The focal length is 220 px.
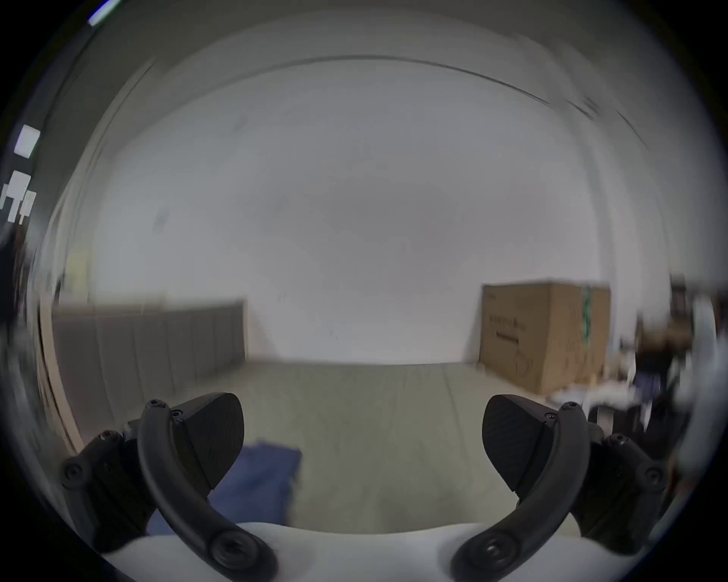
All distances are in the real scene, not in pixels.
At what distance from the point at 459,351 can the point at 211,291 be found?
5.648 feet

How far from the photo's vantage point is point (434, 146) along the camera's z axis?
1242mm

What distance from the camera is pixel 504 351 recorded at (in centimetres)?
95.7

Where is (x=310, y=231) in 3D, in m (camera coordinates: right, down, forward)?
(-0.334, -0.378, 1.280)

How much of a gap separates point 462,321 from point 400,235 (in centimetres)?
64.4

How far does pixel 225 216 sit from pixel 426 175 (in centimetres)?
144.5

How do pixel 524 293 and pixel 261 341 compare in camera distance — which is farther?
pixel 261 341

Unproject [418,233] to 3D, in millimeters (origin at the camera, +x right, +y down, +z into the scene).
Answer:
(325, -357, 1250)

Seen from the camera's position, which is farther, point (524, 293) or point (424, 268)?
point (424, 268)

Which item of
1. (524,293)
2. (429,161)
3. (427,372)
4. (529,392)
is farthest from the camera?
(429,161)

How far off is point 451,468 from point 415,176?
4.847 feet

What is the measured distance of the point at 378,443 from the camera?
0.511 m

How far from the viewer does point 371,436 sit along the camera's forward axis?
55.1 cm

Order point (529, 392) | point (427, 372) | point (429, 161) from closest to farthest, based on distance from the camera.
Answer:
point (529, 392) < point (427, 372) < point (429, 161)

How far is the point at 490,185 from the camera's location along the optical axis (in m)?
1.217

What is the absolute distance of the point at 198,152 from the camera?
1.341 meters

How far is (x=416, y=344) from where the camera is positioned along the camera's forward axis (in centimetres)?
123.6

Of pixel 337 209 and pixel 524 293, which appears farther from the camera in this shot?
pixel 337 209

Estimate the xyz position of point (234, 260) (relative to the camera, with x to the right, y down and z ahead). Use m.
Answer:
(-0.886, -0.218, 1.290)

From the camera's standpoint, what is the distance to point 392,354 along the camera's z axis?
1.239m

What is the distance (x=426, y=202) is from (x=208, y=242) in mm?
1555

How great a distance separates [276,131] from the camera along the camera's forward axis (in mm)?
1312

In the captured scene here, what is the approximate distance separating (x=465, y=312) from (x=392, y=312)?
0.456 meters
